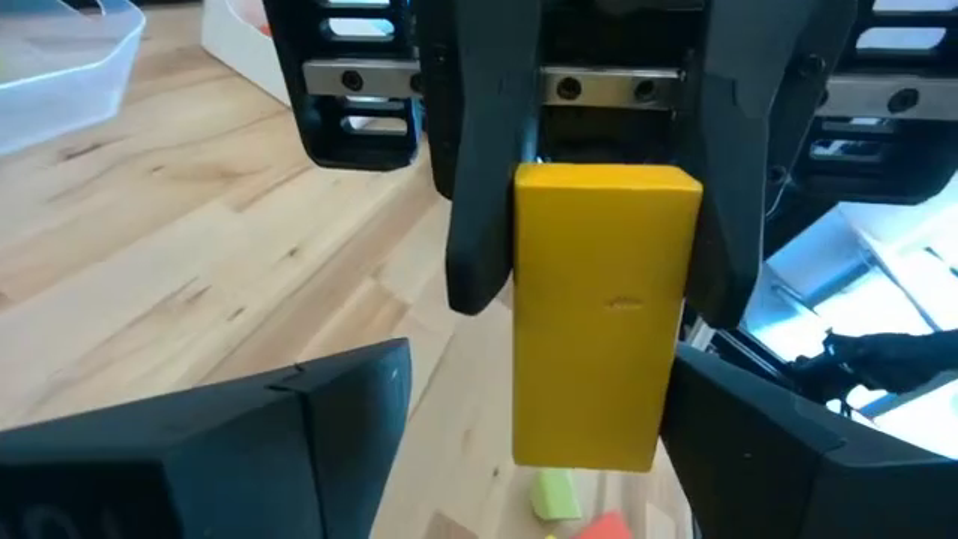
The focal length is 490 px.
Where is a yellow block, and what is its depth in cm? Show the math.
Location: (608, 313)
Edge pixels: (513, 315), (679, 319)
Size in pixels = sqrt((679 - 513)**2 + (319 - 315)**2) = 166 px
True size ~ 2.9 cm
Distance from the camera = focal length * true size / size in pixels = 490 * 2.9 / 166 = 8.6 cm
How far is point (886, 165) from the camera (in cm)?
13.6
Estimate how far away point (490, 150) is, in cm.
8.6
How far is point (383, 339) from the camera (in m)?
0.384
